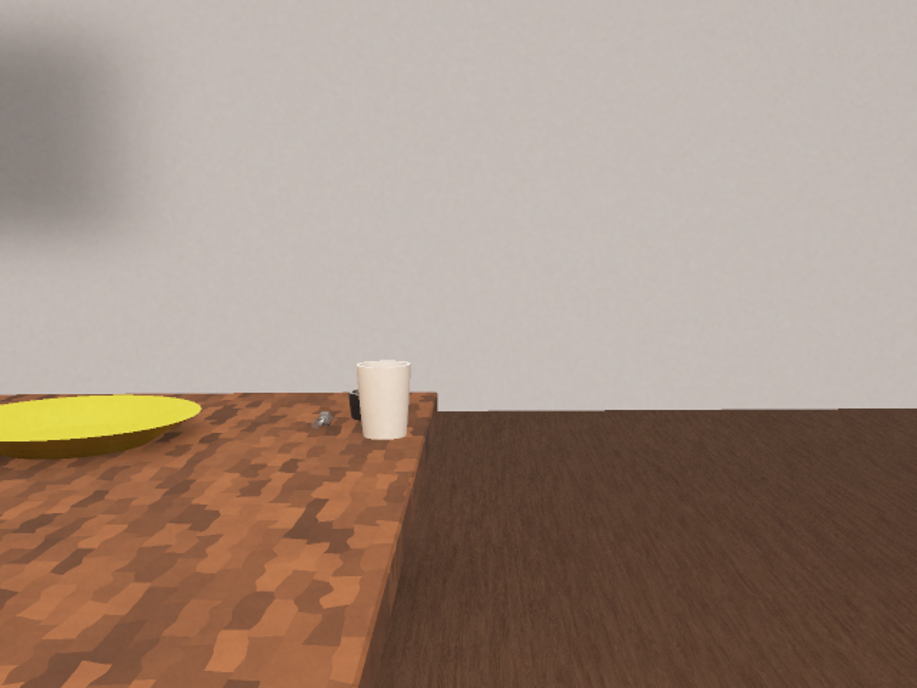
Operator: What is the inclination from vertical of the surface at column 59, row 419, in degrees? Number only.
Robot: 68
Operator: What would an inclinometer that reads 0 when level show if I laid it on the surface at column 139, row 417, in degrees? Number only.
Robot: 23
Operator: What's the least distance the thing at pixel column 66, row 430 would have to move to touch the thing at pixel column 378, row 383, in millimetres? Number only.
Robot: 143
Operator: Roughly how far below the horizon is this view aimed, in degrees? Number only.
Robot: 6
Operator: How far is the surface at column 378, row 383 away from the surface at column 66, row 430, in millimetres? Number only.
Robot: 298
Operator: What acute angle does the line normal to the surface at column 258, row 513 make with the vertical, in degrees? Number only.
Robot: 0
